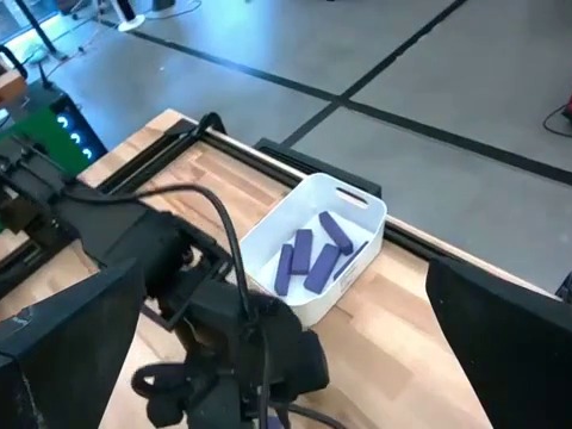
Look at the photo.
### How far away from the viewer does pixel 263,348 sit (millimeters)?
281 mm

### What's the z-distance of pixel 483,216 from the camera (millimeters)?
1577 mm

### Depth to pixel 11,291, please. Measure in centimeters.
68.2 cm

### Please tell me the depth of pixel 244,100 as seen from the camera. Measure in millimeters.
2472 mm

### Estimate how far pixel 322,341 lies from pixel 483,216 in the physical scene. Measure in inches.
51.1 in

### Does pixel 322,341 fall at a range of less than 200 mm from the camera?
no

